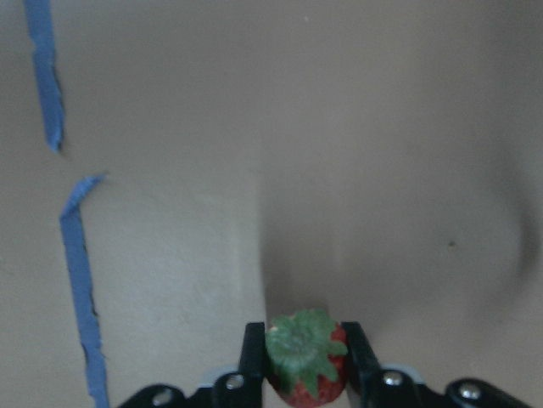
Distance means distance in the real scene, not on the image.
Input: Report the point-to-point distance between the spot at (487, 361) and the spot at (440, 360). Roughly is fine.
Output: It's about 19 mm.
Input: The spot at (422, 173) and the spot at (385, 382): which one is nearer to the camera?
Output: The spot at (385, 382).
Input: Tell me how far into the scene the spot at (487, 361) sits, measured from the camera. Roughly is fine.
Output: Somewhere near 159 mm.
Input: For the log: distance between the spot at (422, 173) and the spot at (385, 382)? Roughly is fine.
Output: It's about 76 mm.
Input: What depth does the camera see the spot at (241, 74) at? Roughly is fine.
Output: Looks like 145 mm.
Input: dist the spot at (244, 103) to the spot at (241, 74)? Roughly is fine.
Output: 10 mm or so.
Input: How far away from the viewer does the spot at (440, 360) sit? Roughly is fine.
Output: Around 161 mm.
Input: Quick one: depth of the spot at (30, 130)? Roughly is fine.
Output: Estimated at 154 mm.
